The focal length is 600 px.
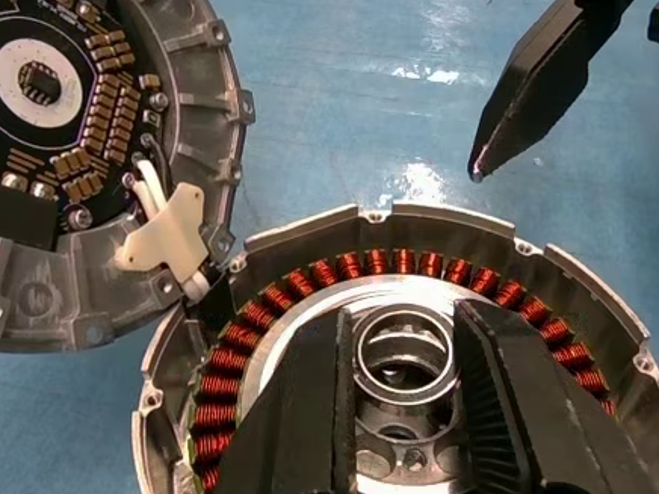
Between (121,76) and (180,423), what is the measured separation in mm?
68

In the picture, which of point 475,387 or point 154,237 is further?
point 154,237

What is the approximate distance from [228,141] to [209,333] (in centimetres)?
4.2

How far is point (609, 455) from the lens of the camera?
0.06m

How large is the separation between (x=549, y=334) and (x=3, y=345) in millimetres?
95

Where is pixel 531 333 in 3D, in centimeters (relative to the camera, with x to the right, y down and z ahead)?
(2.9, 1.3, 8.6)

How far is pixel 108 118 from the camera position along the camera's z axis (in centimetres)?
11.3

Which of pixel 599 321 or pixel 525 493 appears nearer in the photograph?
pixel 525 493

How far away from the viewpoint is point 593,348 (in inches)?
4.58

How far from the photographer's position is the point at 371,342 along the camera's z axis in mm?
109

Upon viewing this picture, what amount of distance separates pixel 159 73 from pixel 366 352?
0.237 feet

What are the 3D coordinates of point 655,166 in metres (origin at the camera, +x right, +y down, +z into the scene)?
(0.116, -0.029, 0.208)

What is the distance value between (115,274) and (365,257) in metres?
0.05

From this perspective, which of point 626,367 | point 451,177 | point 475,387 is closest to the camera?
point 475,387

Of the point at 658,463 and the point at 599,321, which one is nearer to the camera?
the point at 658,463

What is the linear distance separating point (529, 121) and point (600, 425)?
0.11 metres

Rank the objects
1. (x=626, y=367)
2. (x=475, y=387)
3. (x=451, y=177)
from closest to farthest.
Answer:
(x=475, y=387) → (x=626, y=367) → (x=451, y=177)

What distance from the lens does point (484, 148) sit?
16.0 centimetres

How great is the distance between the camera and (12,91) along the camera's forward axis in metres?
0.10

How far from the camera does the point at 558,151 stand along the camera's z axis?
213 millimetres

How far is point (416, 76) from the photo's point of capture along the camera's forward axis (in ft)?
0.82

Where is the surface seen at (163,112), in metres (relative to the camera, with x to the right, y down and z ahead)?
(-0.034, -0.028, 0.125)

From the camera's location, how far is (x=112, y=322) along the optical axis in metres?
0.10
